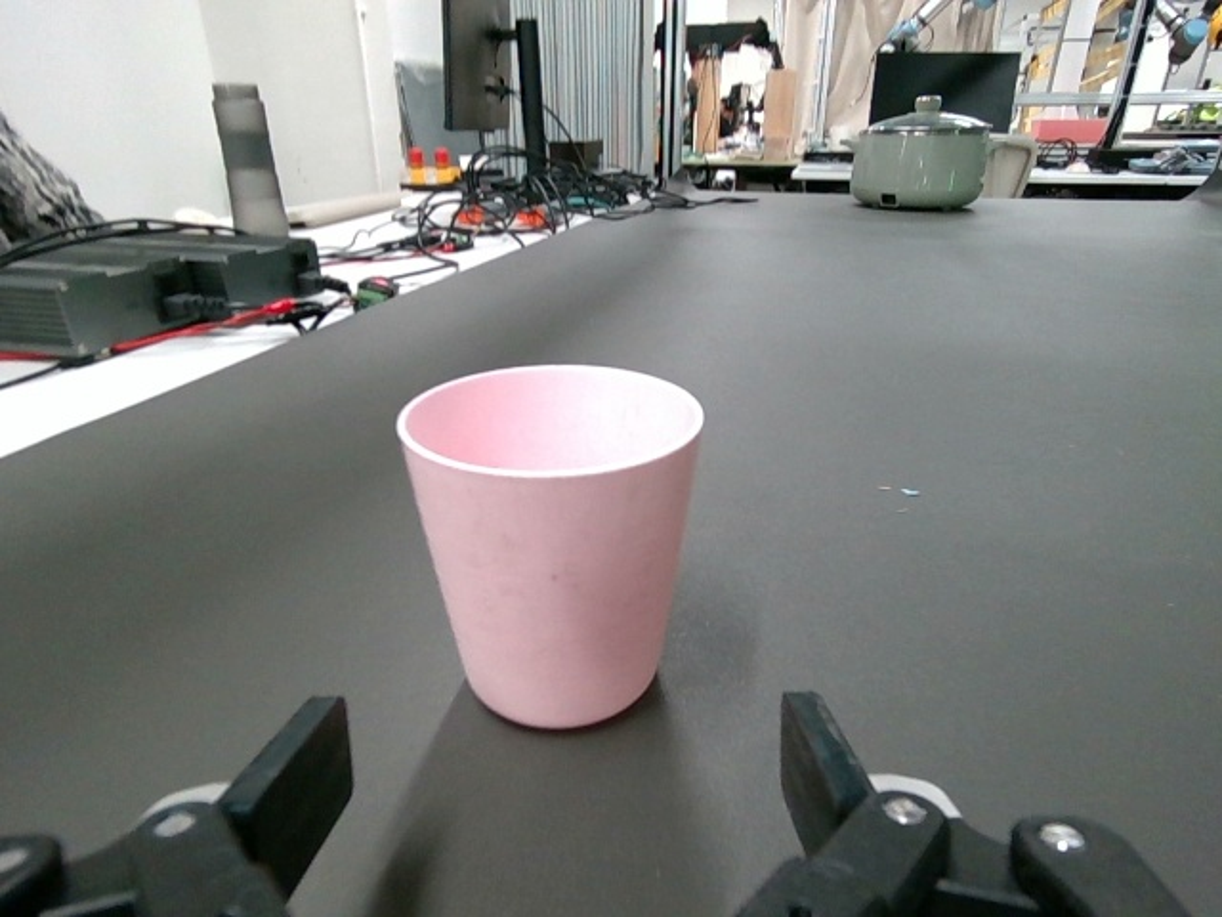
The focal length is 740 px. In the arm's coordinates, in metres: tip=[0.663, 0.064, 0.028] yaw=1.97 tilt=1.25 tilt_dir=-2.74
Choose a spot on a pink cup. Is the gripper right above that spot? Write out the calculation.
Pink cup: pixel (527, 587)
Where the gripper would land: (576, 817)
Gap right in the image ≈ -0.010 m
Gap up in the image ≈ 0.020 m
Image right, in the arm's axes = (cos(yaw), sin(yaw)) = (cos(1.97), sin(1.97)) = (-0.389, 0.921)
Image up, in the arm's axes = (-sin(yaw), cos(yaw)) = (-0.921, -0.389)
Move = gap right · image right + gap up · image up = -0.010 · (-0.389, 0.921) + 0.020 · (-0.921, -0.389) = (-0.015, -0.017) m
Goal = tip + move = (0.663, 0.064) + (-0.015, -0.017) = (0.648, 0.047) m
Length of the move = √((-0.015)² + (-0.017)²) = 0.023 m
Lined up (within 0.02 m)? 0.023 ≥ 0.02, so no
